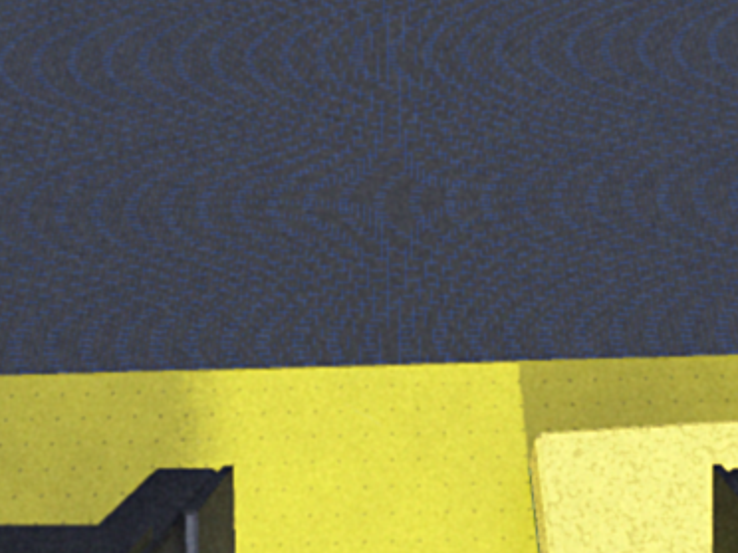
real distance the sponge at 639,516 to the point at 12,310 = 1.3 metres
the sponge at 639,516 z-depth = 0.3 metres
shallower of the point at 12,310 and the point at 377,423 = The point at 377,423
